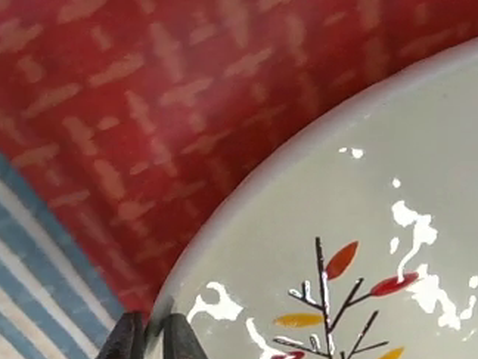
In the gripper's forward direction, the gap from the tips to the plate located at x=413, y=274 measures 1.6 centimetres.
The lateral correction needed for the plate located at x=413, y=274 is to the right.
